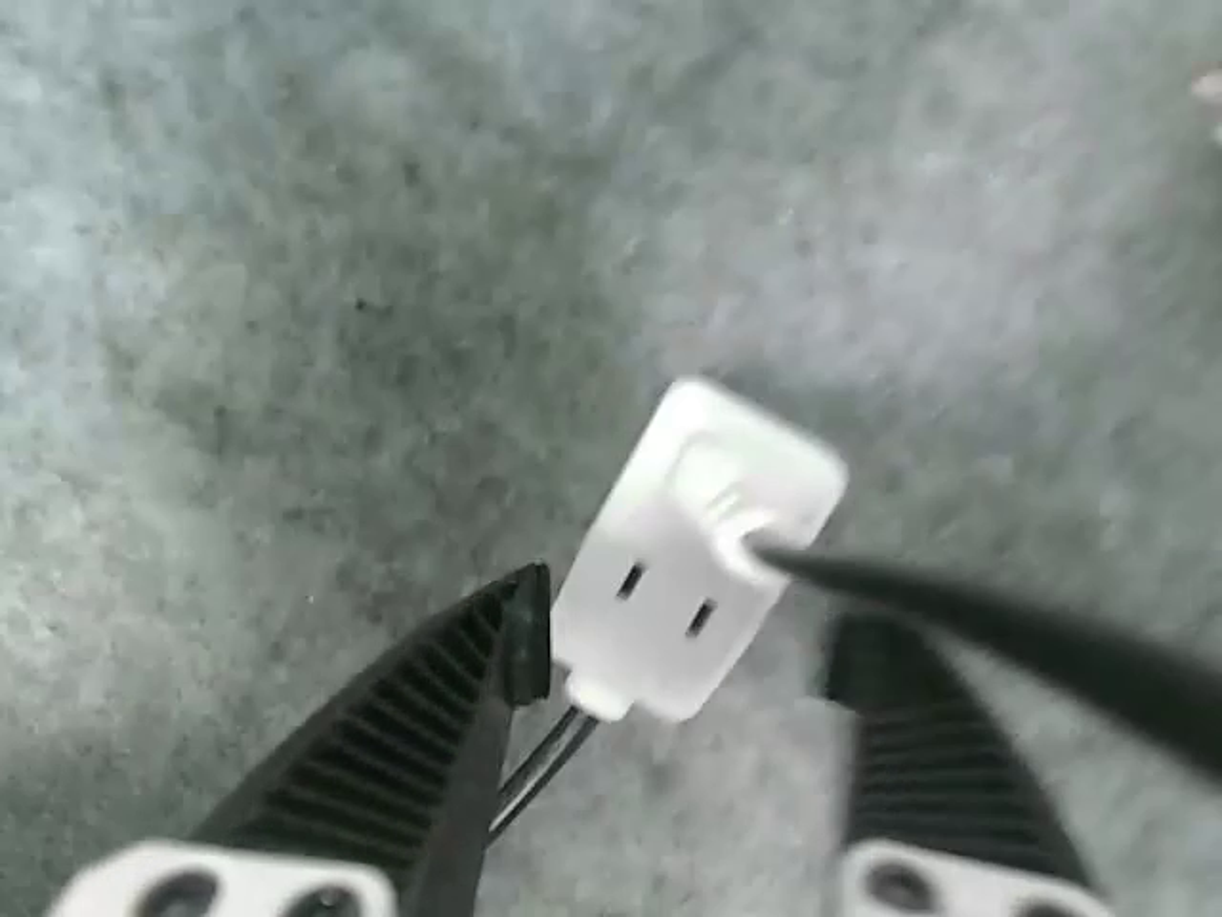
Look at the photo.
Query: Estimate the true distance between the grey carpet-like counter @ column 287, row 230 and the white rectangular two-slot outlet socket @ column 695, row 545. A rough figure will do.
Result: 89mm
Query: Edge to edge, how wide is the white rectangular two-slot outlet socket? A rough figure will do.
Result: 33mm
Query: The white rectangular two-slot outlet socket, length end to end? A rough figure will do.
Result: 59mm
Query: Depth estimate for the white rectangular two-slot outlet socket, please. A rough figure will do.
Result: 144mm
